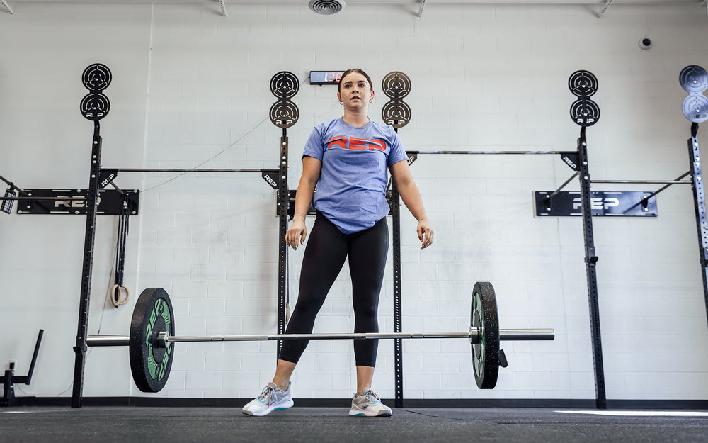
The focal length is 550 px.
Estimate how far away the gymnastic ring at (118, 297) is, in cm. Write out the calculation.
Edge pixels: (117, 284), (117, 307)
True size ≈ 16.2 cm
Size in pixels = 307 − 284 = 23 px
Depth = focal length × true size / size in pixels = 550 × 16.2 / 23 = 387.4 cm
